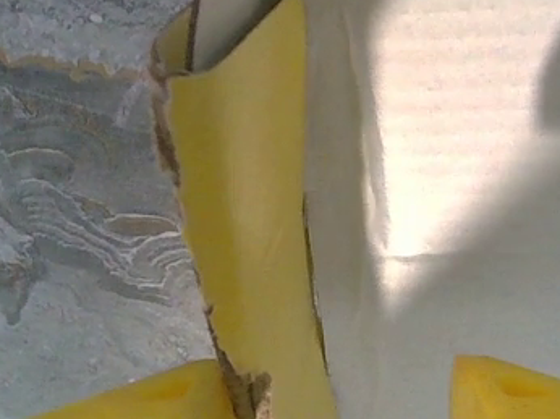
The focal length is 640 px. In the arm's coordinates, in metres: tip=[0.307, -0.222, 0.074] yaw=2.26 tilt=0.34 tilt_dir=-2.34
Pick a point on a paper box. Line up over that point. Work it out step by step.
Paper box: at (530, 130)
Going straight down, the gripper lands at: (350, 280)
Gap right in the image ~ 0.039 m
Gap up in the image ~ 0.035 m
Image right, in the arm's axes = (cos(yaw), sin(yaw)) = (cos(2.26), sin(2.26)) = (-0.636, 0.772)
Image up, in the arm's axes = (-sin(yaw), cos(yaw)) = (-0.772, -0.636)
Move = gap right * image right + gap up * image up = 0.039 * (-0.636, 0.772) + 0.035 * (-0.772, -0.636) = (-0.052, 0.008) m
Target = tip + move = (0.307, -0.222) + (-0.052, 0.008) = (0.255, -0.214) m
Distance to move = sqrt((-0.052)**2 + 0.008**2) = 0.053 m
Already lined up (within 0.02 m)? 0.053 >= 0.02, so no
